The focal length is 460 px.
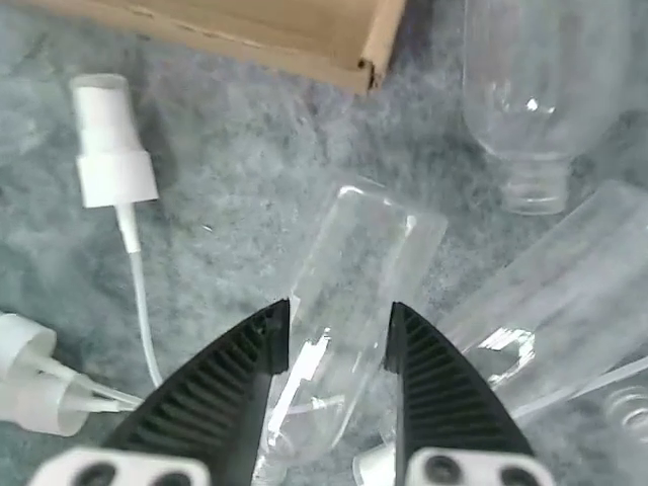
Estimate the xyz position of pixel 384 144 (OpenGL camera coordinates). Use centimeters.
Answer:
(1.8, 3.5, -15.9)

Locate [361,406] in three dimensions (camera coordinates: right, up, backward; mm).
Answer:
(11, -65, -183)

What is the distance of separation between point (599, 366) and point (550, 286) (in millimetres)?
38

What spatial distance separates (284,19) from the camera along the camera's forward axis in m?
0.149

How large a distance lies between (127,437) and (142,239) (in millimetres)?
106

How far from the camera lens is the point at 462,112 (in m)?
0.154

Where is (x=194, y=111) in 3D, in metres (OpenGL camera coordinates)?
(-0.049, 0.047, -0.162)

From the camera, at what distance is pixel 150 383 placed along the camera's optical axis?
18.9cm

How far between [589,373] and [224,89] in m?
0.170

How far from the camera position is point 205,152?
16.5 centimetres

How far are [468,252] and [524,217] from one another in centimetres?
2.3

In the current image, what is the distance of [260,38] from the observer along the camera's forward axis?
0.110 metres

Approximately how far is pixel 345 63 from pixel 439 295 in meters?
0.096

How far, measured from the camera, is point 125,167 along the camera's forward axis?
0.530ft

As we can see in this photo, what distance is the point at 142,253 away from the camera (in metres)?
0.176

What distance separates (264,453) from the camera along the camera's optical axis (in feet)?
0.631

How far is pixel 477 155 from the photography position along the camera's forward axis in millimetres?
157
